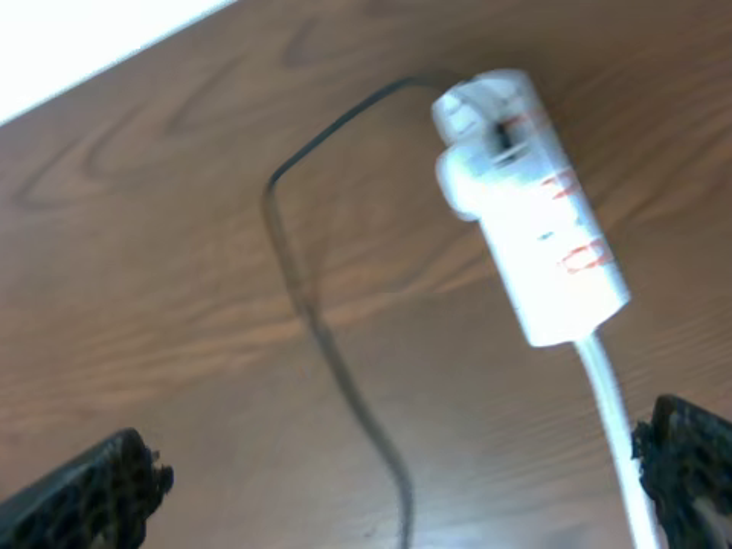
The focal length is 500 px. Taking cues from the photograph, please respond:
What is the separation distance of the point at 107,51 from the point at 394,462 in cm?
49.1

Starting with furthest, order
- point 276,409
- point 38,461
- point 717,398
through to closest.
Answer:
point 38,461 → point 276,409 → point 717,398

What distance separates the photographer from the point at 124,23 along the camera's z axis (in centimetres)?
49.0

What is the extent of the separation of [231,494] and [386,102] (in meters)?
0.352

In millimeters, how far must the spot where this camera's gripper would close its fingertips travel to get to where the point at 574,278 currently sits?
274

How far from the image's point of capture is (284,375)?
409 mm

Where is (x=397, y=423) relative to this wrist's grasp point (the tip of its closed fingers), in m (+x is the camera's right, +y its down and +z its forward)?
(0.021, 0.078, 0.280)

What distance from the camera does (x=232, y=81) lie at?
0.478 m

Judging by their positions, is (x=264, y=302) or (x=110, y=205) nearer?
(x=264, y=302)

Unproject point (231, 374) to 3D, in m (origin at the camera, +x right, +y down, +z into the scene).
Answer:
(-0.114, 0.085, 0.423)

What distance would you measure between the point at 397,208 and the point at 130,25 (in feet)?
1.102

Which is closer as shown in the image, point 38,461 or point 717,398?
point 717,398

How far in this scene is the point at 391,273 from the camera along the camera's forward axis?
397 millimetres

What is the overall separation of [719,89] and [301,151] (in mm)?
329

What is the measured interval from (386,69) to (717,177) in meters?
0.272

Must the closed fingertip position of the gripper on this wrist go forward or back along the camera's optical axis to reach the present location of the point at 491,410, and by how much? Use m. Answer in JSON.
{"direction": "forward", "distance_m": 0.261}

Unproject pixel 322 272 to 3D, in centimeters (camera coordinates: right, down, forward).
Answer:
(-3.6, -0.2, 41.5)

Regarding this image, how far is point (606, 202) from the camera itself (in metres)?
0.358

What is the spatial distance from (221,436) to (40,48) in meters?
0.415

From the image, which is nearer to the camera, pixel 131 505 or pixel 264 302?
pixel 131 505

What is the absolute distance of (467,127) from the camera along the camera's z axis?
368mm

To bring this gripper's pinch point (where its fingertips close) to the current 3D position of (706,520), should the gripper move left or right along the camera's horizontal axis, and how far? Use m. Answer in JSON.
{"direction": "right", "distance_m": 0.045}

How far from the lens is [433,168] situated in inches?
15.84

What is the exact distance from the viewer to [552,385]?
34.7 centimetres

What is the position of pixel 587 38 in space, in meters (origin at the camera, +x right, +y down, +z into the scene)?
(0.176, -0.187, 0.384)

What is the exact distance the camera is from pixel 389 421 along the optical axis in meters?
0.377

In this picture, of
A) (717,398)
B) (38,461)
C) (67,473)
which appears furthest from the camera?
(38,461)
